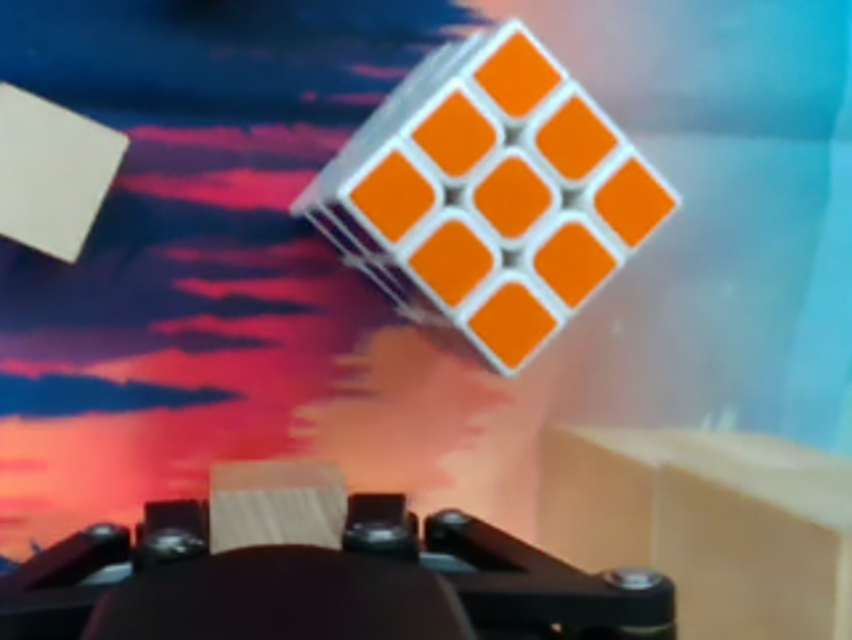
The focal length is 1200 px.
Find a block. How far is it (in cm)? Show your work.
Pixel: (41, 165)
Edge pixels: (9, 237), (64, 110)
Apparent span = √((64 - 9)² + (237 - 110)²) = 138 px
Real span ≈ 3.0 cm
Depth = focal length × real span / apparent span = 1200 × 3.0 / 138 = 26.1 cm
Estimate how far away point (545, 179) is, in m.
0.25
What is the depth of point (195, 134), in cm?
29.5
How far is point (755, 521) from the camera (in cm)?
21.4
